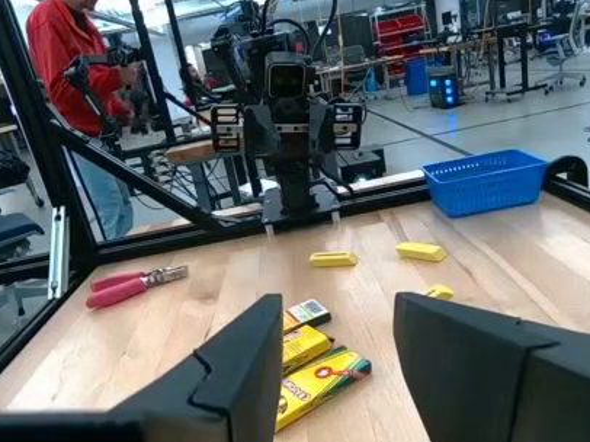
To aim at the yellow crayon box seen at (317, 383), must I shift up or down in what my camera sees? In the picture, down.
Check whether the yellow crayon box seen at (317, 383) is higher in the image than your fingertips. No.
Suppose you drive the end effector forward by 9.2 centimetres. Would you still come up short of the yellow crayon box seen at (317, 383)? yes
